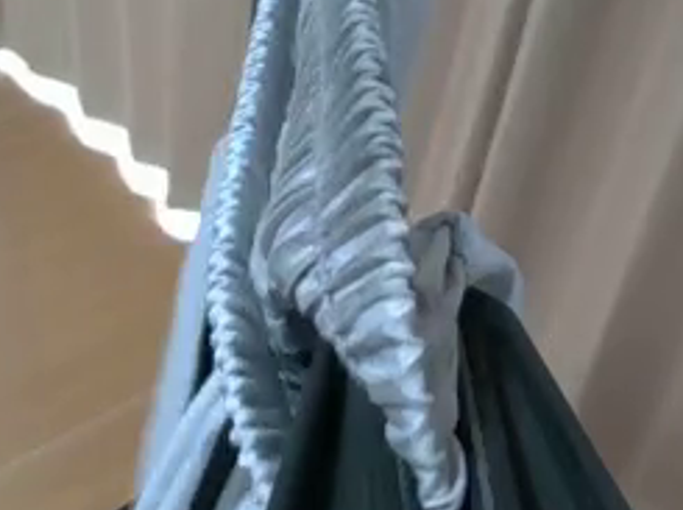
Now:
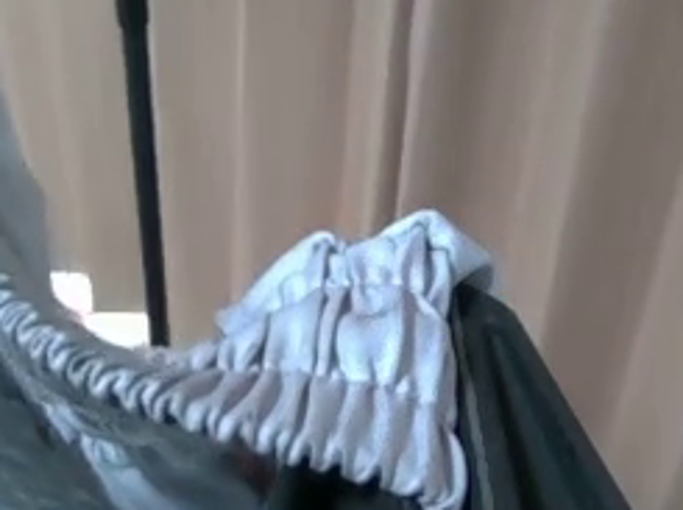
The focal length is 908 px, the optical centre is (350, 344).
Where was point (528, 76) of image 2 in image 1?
[657, 16]
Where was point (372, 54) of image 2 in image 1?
out of view
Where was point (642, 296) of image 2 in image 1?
out of view
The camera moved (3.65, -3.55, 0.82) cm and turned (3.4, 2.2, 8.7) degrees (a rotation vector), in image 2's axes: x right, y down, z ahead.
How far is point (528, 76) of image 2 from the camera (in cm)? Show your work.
In image 1: (657, 16)
Lens distortion: small
Corrected for the turn = (657, 16) rotated by (-3.4, -2.2, -8.7) degrees = (566, 40)
Parallax in x = 566 - 528 = 38 px
Pixels from centre = 566 - 350 = 216 px
Depth = (focal length × move right - pixels from centre × move ahead) / parallax = (908 × 3.65 - 216 × 0.82) / 38 = (3314.2 - 177.12) / 38 = 3137.08 / 38 = 82.6 cm
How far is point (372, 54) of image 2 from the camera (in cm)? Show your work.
In image 1: out of view, so can't triangulate
Estimated depth ≈ 89.6 cm
